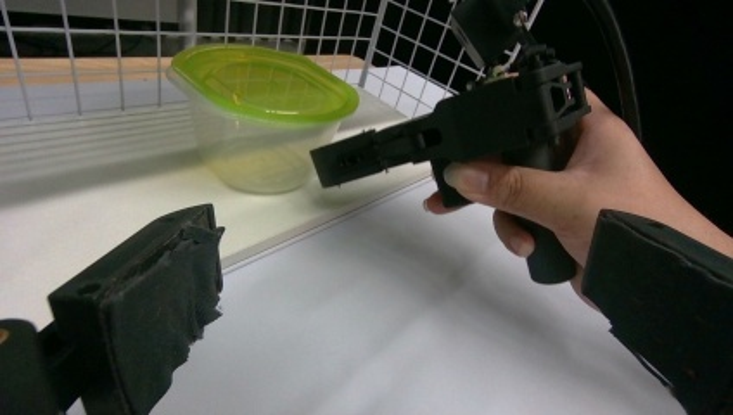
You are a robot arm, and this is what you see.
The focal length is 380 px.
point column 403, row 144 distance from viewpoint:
7.2 inches
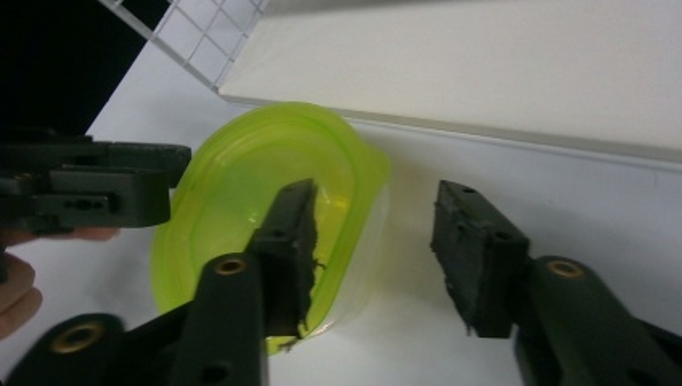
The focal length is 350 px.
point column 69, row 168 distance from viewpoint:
5.4 inches
